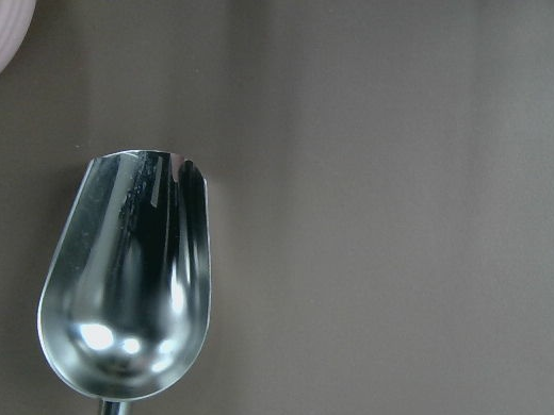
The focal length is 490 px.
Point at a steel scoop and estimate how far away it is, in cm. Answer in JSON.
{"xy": [125, 302], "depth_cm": 29.5}
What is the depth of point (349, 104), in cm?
31.2
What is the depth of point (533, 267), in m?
0.328
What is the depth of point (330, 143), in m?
0.315
